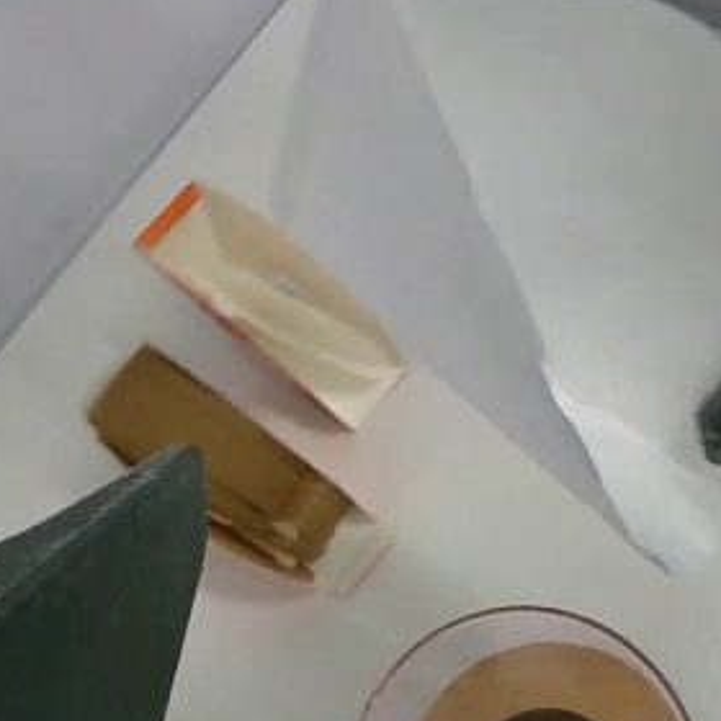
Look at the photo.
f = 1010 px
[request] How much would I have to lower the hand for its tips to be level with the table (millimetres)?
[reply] The tool tip's height over the table is 441 millimetres.
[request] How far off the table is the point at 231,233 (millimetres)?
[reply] Measured up from the table, the point at 231,233 is at 107 millimetres.
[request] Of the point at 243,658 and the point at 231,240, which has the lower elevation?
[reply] The one that's lower is the point at 243,658.
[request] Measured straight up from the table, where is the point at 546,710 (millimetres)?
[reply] Measured up from the table, the point at 546,710 is at 143 millimetres.
